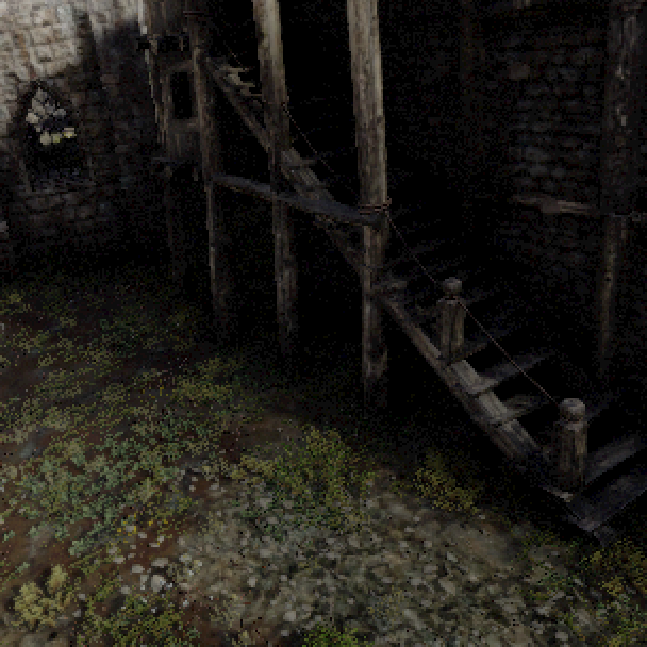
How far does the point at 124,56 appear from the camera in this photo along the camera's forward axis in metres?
17.8

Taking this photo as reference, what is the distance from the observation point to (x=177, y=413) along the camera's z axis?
13.2m

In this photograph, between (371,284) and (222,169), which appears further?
(222,169)

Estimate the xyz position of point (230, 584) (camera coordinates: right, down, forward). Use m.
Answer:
(-1.34, 3.50, 9.50)

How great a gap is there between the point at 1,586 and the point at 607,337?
9.59 meters

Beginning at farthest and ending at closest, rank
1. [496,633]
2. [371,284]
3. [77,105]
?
[77,105]
[371,284]
[496,633]

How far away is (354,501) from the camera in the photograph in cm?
1089

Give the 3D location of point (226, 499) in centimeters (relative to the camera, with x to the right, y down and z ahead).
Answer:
(-162, 275, 1099)

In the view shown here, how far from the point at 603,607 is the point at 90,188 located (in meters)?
16.2

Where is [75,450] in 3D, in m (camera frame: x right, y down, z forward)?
(-4.60, 2.32, 12.12)

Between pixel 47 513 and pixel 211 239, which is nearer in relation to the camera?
pixel 47 513

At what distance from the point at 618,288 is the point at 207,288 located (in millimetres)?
10288

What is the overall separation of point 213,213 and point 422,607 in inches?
340

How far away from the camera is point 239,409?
13.1m

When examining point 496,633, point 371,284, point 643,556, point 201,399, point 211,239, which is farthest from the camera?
point 211,239

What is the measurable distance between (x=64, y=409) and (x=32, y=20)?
435 inches

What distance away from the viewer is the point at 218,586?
9.46m

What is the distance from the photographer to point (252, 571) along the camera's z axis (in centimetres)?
969

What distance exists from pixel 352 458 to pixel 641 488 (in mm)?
3933

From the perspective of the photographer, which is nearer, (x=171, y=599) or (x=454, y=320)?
(x=171, y=599)

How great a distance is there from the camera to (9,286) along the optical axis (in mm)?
18871

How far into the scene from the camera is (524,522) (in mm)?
10442

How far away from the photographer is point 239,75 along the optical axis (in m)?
13.8
